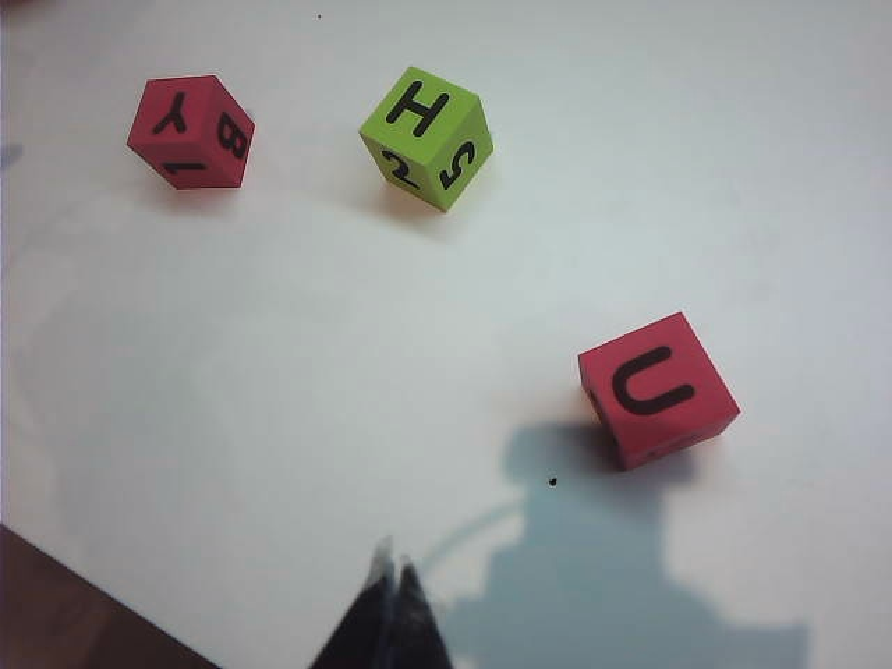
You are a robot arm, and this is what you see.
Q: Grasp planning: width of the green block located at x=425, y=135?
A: 6.7 centimeters.
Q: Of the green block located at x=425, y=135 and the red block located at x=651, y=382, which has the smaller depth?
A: The red block.
